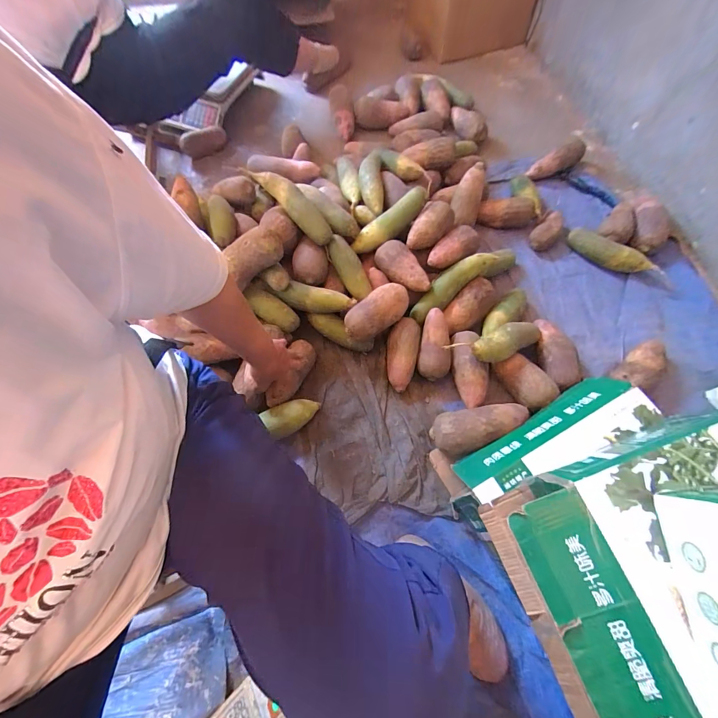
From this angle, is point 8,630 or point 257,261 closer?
point 8,630

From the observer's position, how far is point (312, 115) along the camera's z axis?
1.066 meters

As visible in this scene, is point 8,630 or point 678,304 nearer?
point 8,630

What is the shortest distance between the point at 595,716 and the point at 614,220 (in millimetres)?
941

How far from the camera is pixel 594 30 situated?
1028 millimetres

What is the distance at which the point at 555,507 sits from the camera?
0.399 m

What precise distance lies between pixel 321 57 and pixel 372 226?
0.697 m

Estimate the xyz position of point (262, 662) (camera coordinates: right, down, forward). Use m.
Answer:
(-0.068, 0.214, 0.236)

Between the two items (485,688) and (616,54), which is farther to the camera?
(616,54)

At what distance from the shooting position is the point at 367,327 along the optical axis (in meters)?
0.689

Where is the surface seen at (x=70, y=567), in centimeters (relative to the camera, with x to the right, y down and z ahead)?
(-16.3, 11.8, 18.9)

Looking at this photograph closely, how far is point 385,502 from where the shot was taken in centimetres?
64.0

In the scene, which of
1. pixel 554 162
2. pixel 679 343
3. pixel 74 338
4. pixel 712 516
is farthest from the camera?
pixel 554 162

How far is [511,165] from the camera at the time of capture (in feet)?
3.214

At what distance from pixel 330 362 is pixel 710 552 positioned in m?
0.627

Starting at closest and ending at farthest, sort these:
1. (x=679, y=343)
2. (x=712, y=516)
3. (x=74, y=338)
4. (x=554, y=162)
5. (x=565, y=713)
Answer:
(x=74, y=338) < (x=712, y=516) < (x=565, y=713) < (x=679, y=343) < (x=554, y=162)

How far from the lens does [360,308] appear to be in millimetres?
698

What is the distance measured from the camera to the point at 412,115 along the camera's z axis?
1.047 metres

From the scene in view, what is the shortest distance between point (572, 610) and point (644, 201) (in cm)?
96.3

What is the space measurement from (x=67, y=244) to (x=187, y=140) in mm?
1124

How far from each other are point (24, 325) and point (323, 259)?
630 mm

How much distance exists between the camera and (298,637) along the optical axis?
0.239 metres

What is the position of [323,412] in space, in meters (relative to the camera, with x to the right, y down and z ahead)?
(-0.075, 0.114, 0.726)
